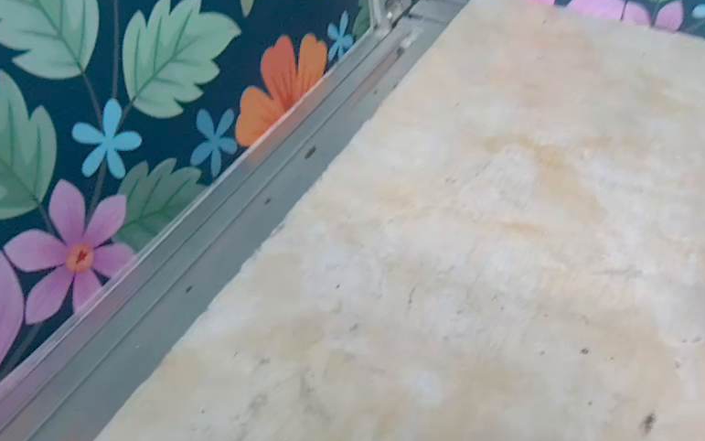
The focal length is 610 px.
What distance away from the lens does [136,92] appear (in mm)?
319

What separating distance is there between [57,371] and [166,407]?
0.208ft

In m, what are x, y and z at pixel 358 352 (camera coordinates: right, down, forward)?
(0.003, 0.045, 0.223)

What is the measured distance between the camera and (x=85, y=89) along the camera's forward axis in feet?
0.981

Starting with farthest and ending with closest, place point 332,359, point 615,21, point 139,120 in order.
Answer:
point 615,21
point 139,120
point 332,359

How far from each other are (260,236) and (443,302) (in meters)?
0.102

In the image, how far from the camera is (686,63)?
352mm

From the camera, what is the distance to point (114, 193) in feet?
1.032

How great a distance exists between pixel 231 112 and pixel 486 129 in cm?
13.6

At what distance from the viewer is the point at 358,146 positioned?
0.327 meters

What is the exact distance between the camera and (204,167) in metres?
0.350

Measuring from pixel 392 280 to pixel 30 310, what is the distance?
0.497 ft

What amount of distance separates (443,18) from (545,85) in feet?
0.350

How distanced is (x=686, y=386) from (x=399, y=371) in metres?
0.101

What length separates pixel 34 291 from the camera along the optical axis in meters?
0.292

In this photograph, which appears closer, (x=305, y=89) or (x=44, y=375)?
(x=44, y=375)

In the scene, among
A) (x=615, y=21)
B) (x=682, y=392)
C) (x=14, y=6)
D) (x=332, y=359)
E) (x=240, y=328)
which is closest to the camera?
(x=682, y=392)

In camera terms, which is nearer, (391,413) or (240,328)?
(391,413)

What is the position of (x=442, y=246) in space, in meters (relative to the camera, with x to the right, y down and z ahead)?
(0.038, 0.011, 0.256)

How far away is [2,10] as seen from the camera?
268 mm

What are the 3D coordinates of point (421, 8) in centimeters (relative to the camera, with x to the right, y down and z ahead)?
(5.1, -13.3, 44.0)

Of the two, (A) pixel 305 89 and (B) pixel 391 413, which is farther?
(A) pixel 305 89

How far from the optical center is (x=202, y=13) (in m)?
0.341
